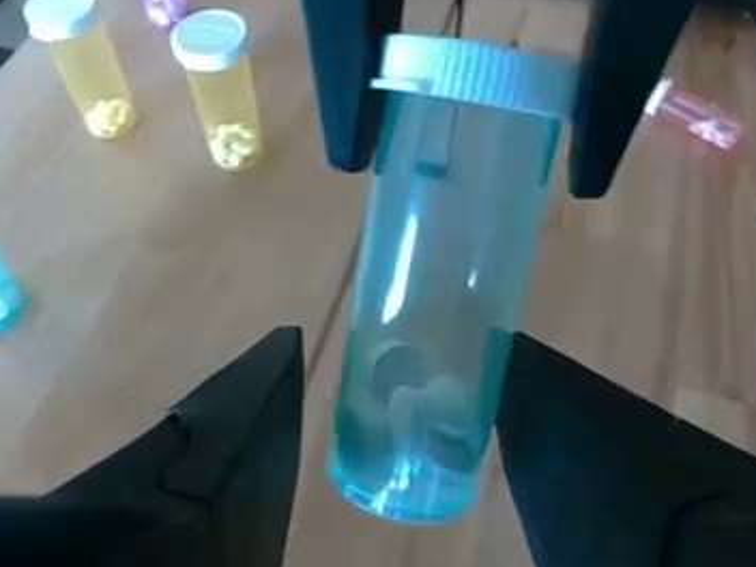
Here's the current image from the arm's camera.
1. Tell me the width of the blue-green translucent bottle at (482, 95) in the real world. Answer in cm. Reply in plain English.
Edge to edge, the blue-green translucent bottle at (482, 95) spans 2 cm.
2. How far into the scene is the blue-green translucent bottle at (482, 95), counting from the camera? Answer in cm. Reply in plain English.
The depth of the blue-green translucent bottle at (482, 95) is 8 cm.
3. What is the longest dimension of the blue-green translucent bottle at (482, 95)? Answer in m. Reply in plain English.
The estimate for the length of the blue-green translucent bottle at (482, 95) is 0.06 m.
